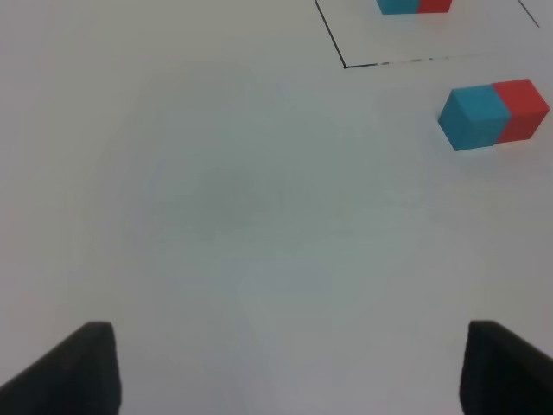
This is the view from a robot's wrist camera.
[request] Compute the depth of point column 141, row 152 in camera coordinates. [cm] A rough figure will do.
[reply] Approx. 43 cm
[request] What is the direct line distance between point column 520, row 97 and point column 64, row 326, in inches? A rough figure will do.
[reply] Approx. 16 in
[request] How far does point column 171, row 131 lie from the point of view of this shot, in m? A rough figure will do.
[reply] Approx. 0.44 m
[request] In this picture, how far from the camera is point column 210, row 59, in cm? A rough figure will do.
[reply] Approx. 50 cm
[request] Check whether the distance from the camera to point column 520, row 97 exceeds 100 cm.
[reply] No
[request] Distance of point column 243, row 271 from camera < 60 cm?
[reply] Yes
